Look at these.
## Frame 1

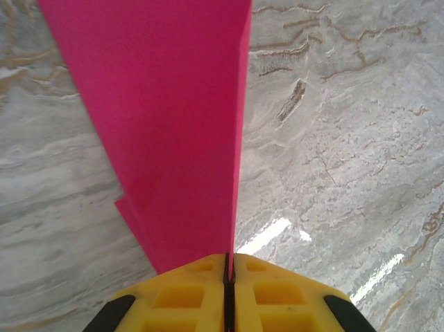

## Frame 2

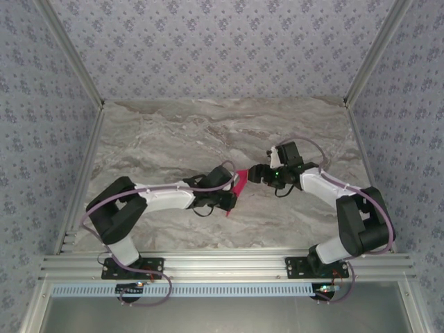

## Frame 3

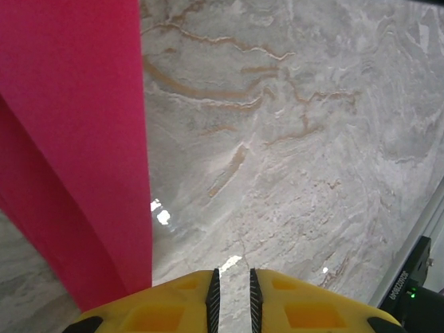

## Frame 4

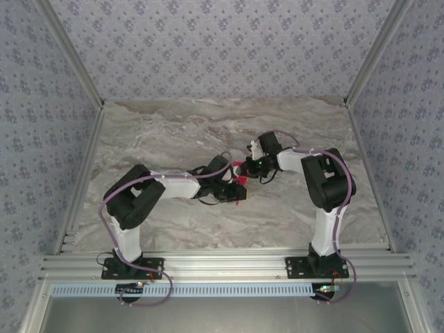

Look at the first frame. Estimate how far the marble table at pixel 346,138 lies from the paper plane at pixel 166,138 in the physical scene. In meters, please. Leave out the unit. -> 0.094
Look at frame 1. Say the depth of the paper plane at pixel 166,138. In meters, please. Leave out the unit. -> 0.110
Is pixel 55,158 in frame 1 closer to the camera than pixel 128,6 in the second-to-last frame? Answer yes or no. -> No.
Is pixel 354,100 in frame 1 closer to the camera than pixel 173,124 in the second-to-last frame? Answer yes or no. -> No.
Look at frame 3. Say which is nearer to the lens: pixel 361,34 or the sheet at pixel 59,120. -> sheet at pixel 59,120
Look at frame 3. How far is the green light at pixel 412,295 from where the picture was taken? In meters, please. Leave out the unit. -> 0.316
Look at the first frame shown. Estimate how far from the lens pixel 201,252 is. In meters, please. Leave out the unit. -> 0.114
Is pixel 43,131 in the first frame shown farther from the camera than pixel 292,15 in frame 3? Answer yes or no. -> No.
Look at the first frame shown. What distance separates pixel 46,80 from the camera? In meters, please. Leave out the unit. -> 0.097
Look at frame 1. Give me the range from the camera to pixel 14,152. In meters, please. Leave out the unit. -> 0.093
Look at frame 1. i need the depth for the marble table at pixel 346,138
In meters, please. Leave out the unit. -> 0.143
